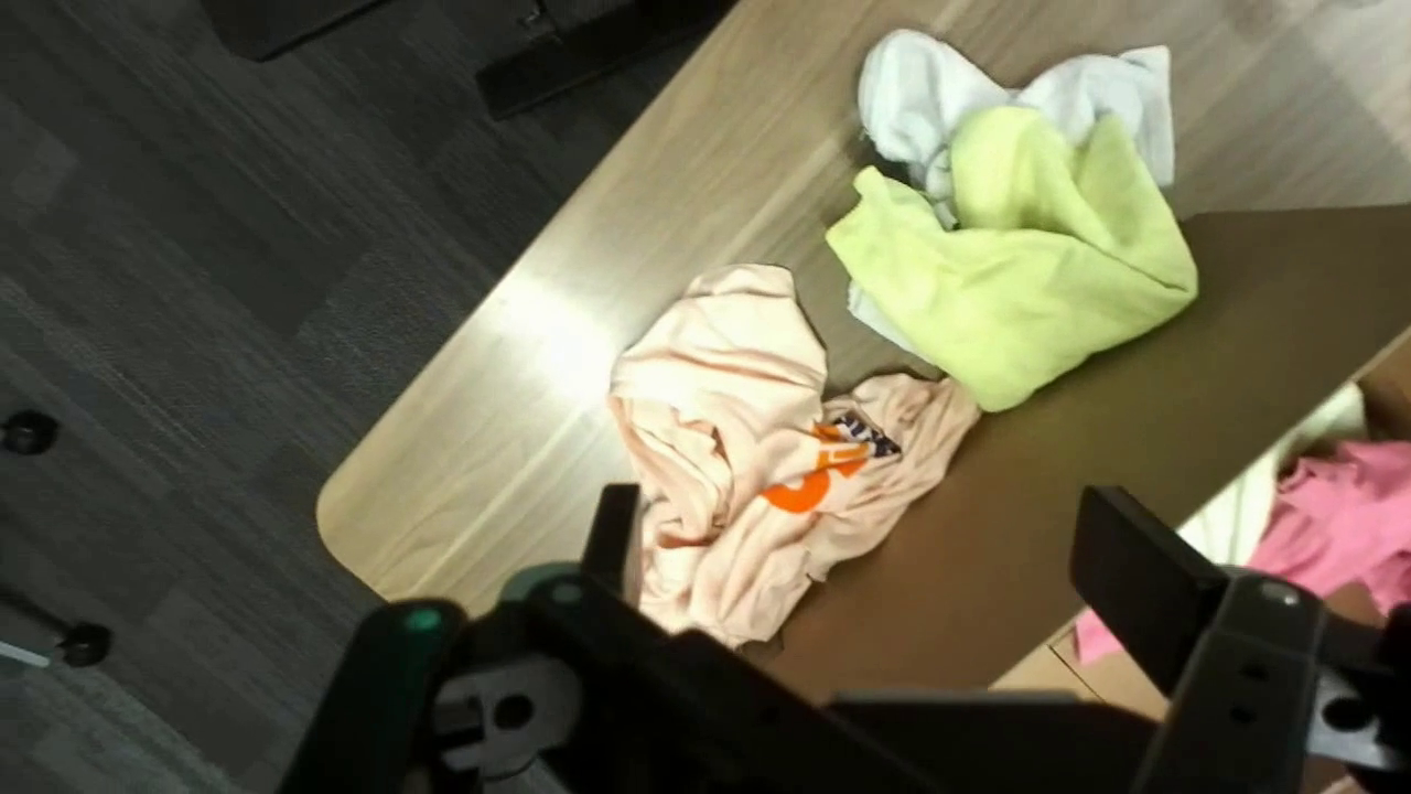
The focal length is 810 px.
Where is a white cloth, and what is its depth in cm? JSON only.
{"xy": [923, 86], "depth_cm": 54.0}
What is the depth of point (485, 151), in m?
1.272
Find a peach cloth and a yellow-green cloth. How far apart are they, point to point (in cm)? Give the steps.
Peach cloth: pixel (781, 472), depth: about 55.6 cm
Yellow-green cloth: pixel (1016, 293), depth: about 50.9 cm
Gap across the image: about 18.5 cm
Depth gap = 55.6 - 50.9 = 4.7 cm
Total distance = sqrt(gap across the image^2 + depth gap^2) = sqrt(18.5^2 + 4.7^2) = 19.1 cm
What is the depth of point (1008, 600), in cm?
41.3
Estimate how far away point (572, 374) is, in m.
0.612
